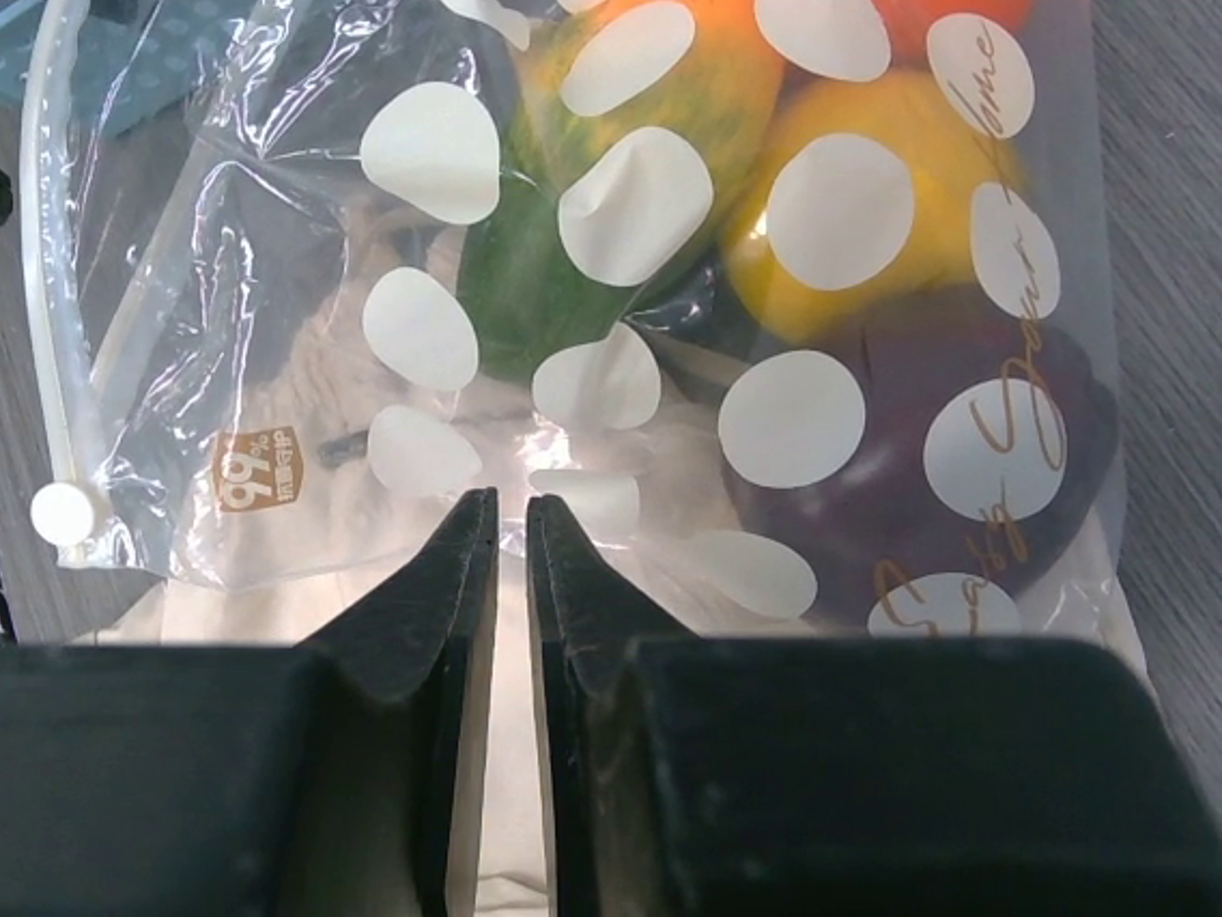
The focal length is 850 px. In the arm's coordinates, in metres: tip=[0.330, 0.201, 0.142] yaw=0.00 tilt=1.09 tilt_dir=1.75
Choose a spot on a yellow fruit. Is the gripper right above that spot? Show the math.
Yellow fruit: pixel (900, 110)
Spot straight below the gripper: (642, 536)
Error right in the picture ≈ 0.073 m
Error up in the picture ≈ 0.080 m
Picture right, in the arm's axes = (cos(yaw), sin(yaw)) = (cos(0.00), sin(0.00)) = (1.000, 0.000)
Picture up, in the arm's axes = (-sin(yaw), cos(yaw)) = (0.000, 1.000)
Move = error right · picture right + error up · picture up = 0.073 · (1.000, 0.000) + 0.080 · (0.000, 1.000) = (0.073, 0.080) m
New position = tip + move = (0.330, 0.201) + (0.073, 0.080) = (0.403, 0.281) m
Distance to move = √(0.073² + 0.080²) = 0.108 m
Lined up (within 0.02 m)? 0.108 ≥ 0.02, so no
